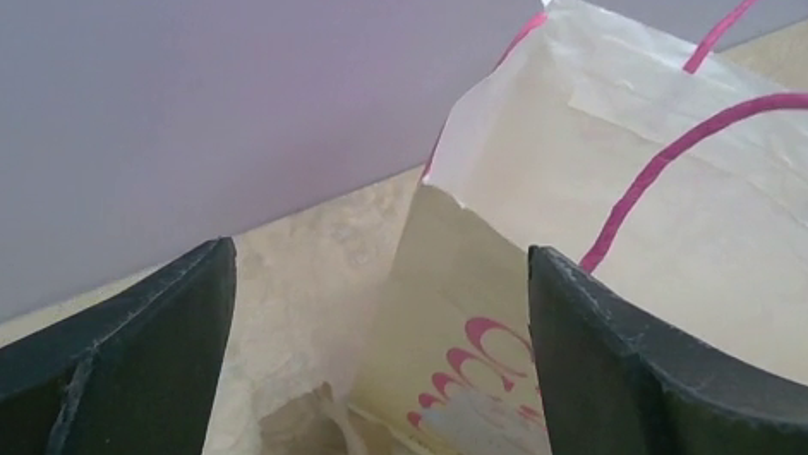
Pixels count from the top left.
tool tip to the bag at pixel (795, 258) along axis = 83 millimetres
lateral move to align with the bag = Right by 182 millimetres
